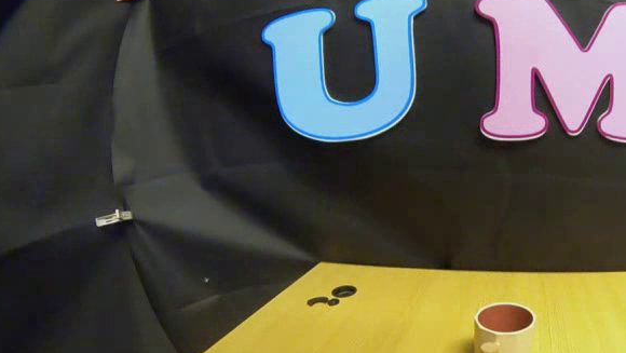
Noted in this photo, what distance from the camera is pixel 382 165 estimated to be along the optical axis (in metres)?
0.658

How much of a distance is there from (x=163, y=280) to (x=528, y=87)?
90.6cm

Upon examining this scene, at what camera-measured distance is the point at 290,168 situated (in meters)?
0.764

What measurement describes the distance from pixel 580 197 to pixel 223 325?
0.890 meters

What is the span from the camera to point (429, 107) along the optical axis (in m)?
0.578

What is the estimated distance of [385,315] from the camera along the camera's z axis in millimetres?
548

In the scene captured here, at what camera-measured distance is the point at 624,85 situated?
383mm

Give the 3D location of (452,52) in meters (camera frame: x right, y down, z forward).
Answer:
(0.216, -0.251, 0.530)

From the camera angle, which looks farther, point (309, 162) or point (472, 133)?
point (309, 162)

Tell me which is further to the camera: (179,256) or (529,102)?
(179,256)

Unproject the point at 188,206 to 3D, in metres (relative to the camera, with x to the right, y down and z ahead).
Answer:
(-0.317, 0.069, 0.822)

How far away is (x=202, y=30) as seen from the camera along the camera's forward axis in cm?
77.7

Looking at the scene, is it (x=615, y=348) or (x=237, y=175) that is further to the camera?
(x=237, y=175)

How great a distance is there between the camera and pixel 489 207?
0.579 metres

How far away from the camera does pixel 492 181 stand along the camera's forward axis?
56.1cm

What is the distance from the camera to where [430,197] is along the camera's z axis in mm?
631

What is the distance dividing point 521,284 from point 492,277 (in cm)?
6.7

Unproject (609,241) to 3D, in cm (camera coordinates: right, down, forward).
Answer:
(55.4, 13.0, 46.7)

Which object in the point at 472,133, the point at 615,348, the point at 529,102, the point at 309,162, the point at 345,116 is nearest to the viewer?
the point at 615,348

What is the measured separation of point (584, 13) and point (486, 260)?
0.585 metres

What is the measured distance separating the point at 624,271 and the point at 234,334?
0.792 m

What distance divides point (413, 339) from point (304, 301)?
264 millimetres

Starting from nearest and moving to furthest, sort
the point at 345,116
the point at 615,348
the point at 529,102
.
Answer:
the point at 615,348 < the point at 529,102 < the point at 345,116
